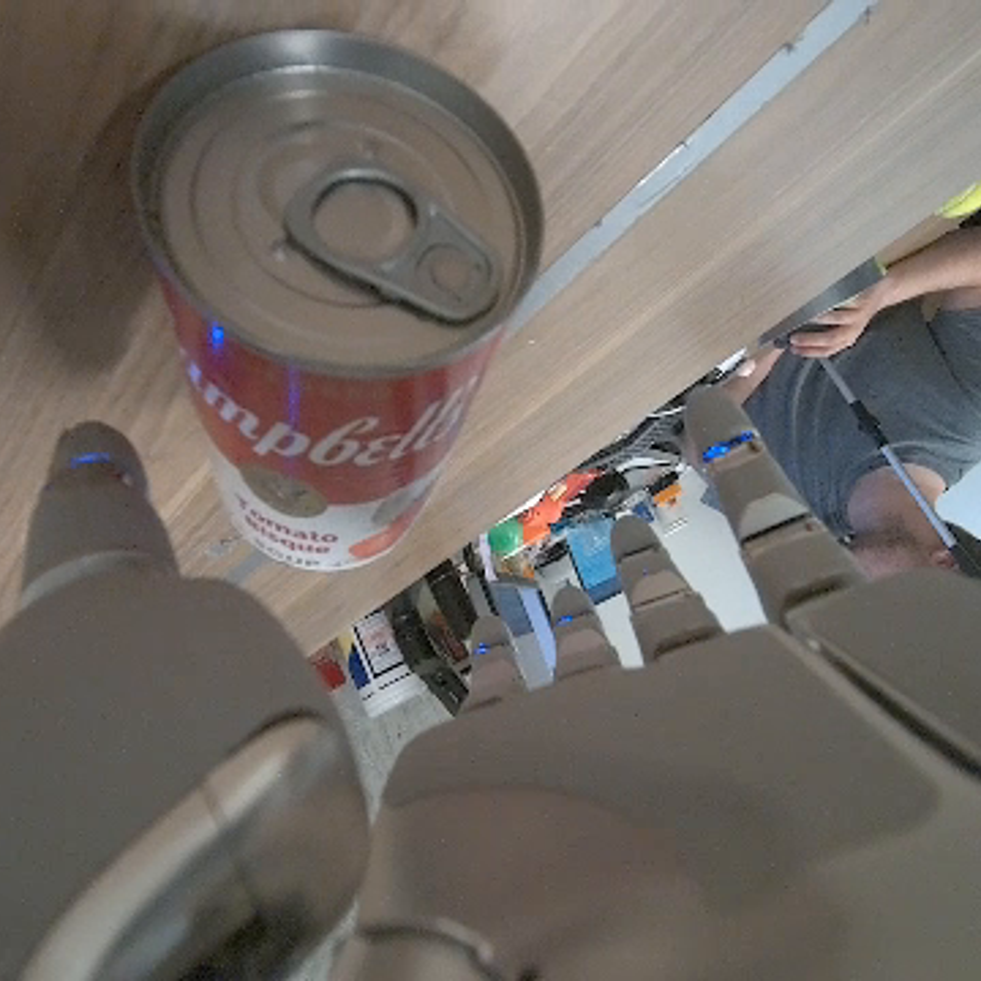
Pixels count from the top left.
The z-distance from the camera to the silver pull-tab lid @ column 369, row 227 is 102 millimetres.
